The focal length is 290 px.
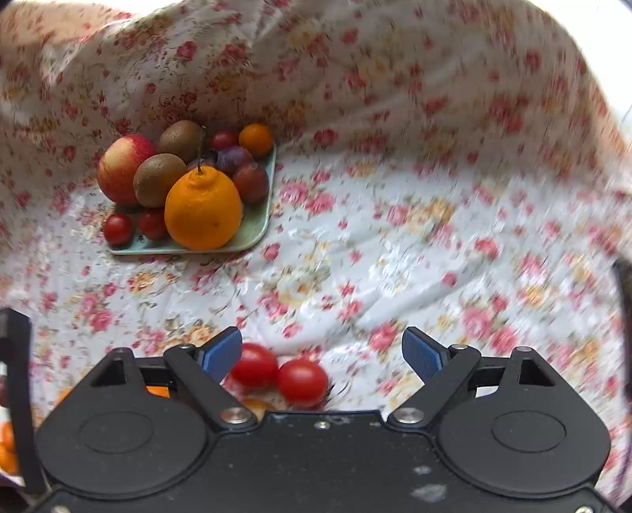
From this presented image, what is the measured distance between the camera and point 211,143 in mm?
282

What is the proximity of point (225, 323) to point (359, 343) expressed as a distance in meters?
0.106

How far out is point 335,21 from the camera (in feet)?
0.669

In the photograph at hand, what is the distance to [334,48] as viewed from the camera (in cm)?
22.1

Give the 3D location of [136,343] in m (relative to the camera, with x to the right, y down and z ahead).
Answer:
(-0.164, 0.074, 0.213)

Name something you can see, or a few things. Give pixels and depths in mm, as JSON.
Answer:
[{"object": "pale green tray", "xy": [257, 225], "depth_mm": 257}]

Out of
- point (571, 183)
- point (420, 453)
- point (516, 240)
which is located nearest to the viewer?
point (420, 453)

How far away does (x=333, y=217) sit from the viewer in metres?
0.266

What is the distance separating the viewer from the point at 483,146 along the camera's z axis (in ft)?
0.926

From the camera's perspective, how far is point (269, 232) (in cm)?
25.6

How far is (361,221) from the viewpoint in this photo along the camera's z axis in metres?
0.261

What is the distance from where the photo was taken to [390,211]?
269 millimetres

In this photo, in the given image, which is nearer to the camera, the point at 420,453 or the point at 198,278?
the point at 420,453

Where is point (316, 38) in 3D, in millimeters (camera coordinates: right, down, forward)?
(-7, -202, 216)

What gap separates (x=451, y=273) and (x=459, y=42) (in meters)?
0.224

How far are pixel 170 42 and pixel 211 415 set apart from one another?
341 millimetres

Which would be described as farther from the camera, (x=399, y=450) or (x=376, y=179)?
(x=376, y=179)

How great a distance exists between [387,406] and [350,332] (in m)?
0.063
